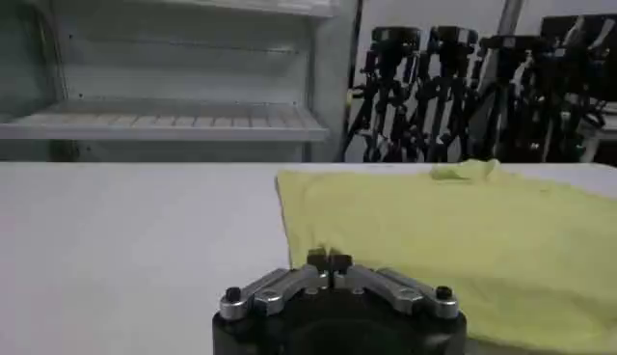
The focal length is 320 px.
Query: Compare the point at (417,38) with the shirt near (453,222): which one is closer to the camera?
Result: It looks like the shirt near (453,222) is nearer.
